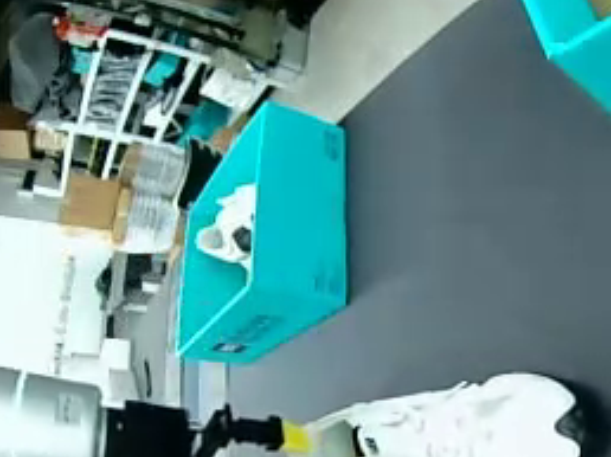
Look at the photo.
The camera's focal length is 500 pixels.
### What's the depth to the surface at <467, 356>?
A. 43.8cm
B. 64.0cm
A

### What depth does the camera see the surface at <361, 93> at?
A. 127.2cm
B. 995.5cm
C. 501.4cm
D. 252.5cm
D

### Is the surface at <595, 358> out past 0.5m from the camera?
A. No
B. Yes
A

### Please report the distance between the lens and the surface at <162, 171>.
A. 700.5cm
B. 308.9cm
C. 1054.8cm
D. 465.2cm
B

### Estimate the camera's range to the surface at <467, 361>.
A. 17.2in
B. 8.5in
A

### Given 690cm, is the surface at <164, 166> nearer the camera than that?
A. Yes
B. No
A

